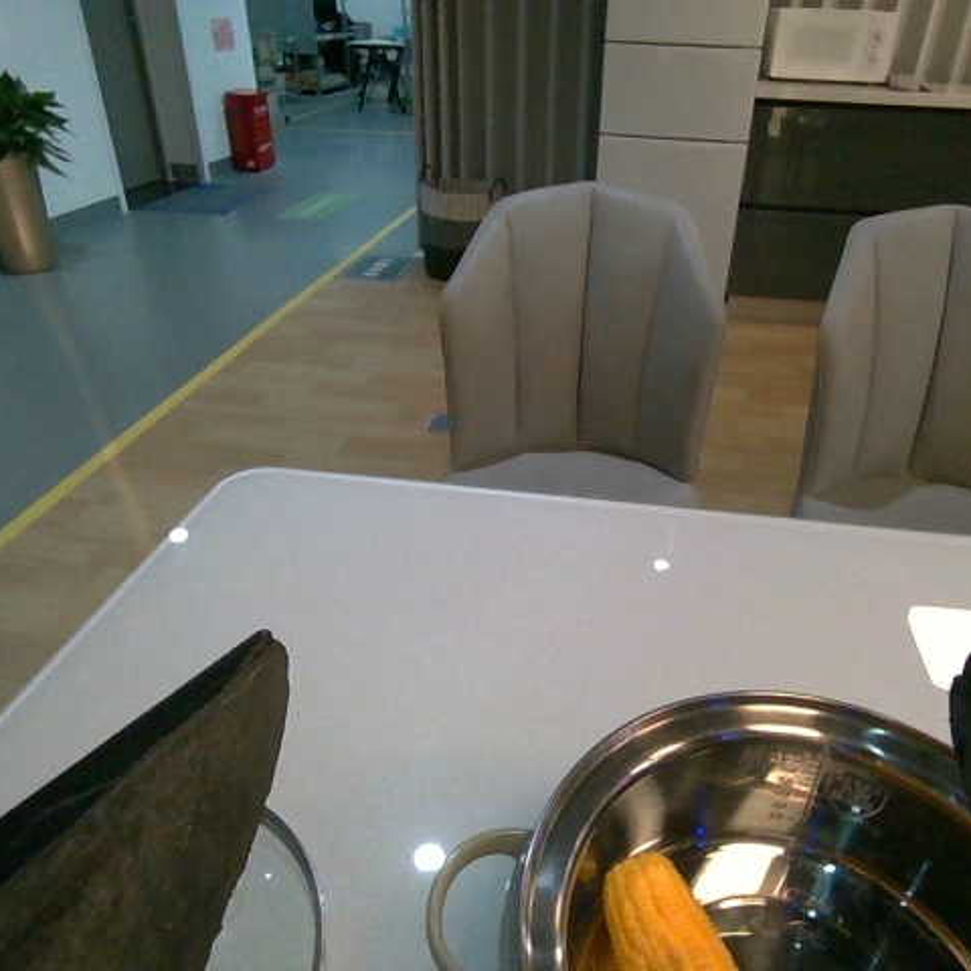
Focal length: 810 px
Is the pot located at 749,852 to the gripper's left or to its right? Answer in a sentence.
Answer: The pot located at 749,852 lies to the gripper's right.
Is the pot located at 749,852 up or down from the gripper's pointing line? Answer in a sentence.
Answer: For pointing at the pot located at 749,852, the required vertical shift in the gripper's frame is down.
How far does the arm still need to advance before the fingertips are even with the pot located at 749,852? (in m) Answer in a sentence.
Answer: Along the tool axis, the pot located at 749,852 sits beyond the tool tip by 0.176 m.
